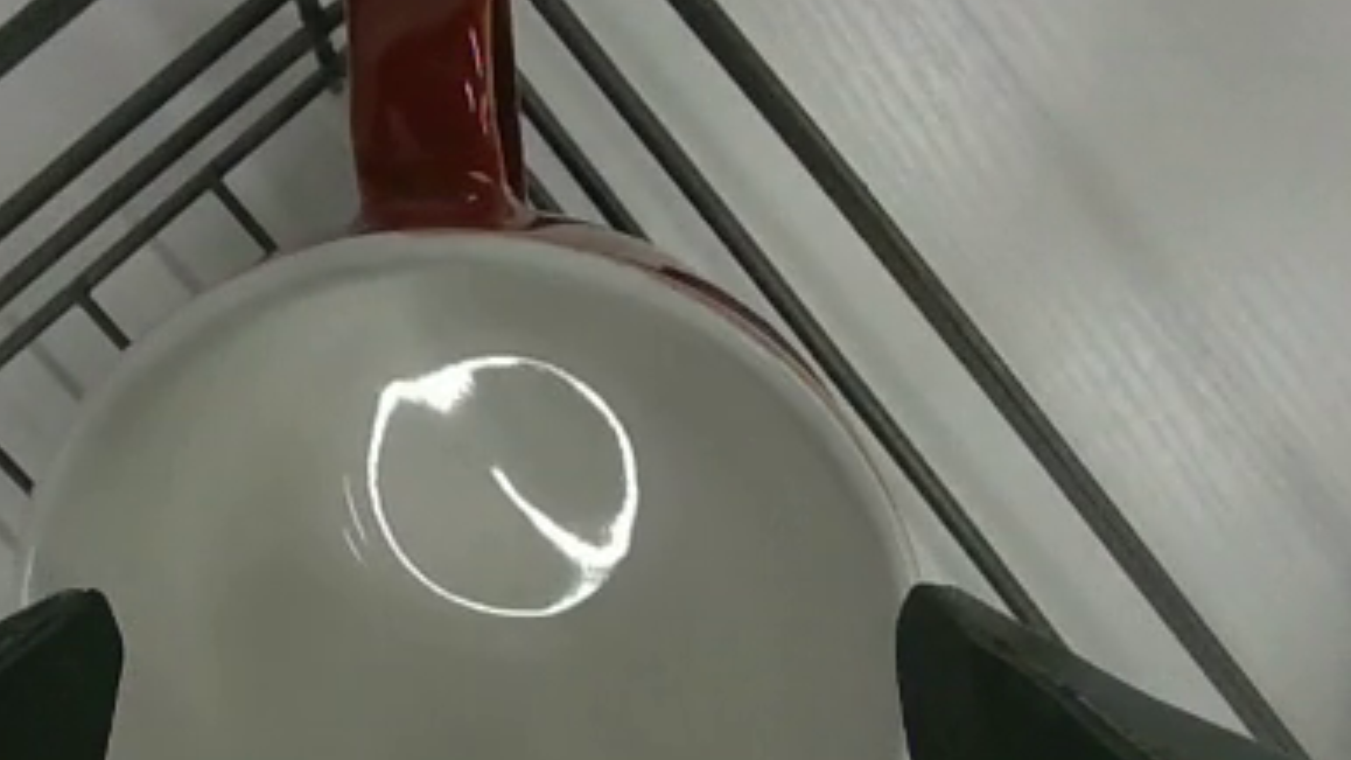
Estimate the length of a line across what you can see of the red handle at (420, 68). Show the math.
True span ≈ 2.0 cm
Opposite edges: (353, 75), (513, 59)
Span in pixels = √((513 - 353)² + (75 - 59)²) = 161 px
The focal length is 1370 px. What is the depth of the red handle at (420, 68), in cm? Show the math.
Depth = focal length · true span / span in pixels = 1370 · 2.0 / 161 = 17.0 cm
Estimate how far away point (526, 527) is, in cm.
24.2
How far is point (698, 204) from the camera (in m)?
0.257
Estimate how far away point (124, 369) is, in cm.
15.6
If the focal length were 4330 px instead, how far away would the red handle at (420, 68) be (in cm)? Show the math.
Depth = focal length · true span / span in pixels = 4330 · 2.0 / 161 = 53.8 cm
